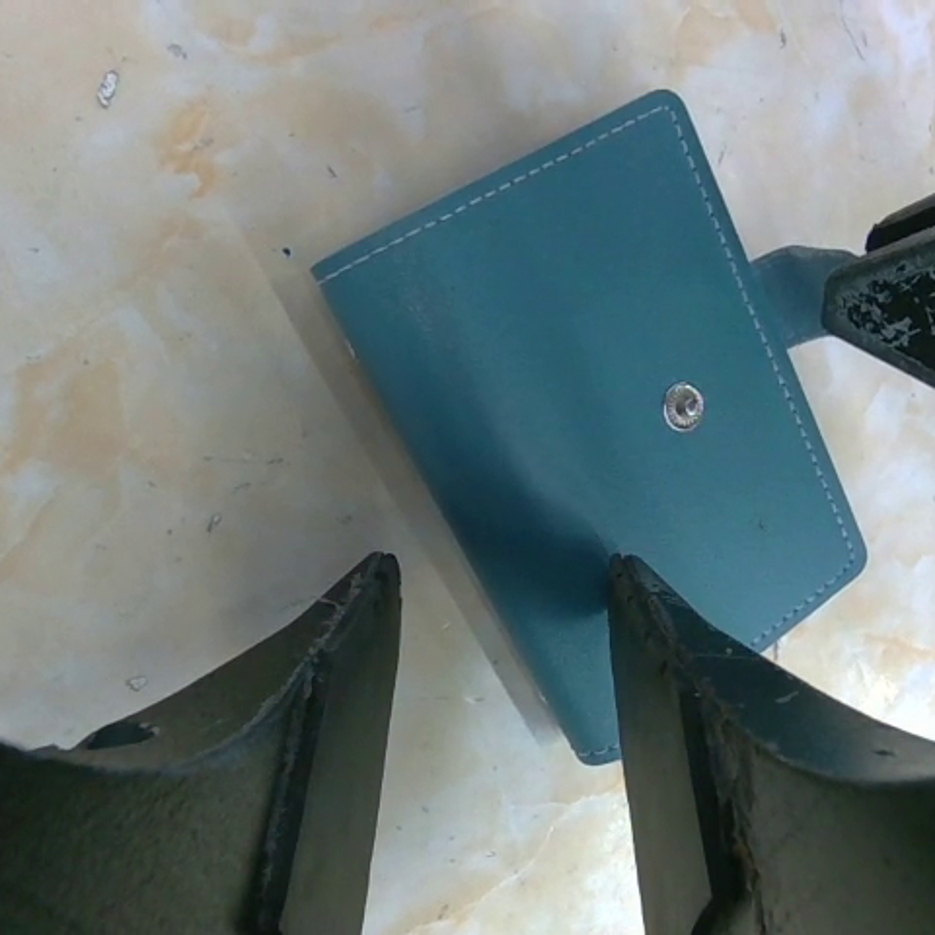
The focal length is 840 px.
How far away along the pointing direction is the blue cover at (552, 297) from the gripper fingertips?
Roughly 3.4 cm ahead of the tips.
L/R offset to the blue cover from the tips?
From here, 0.9 cm right.
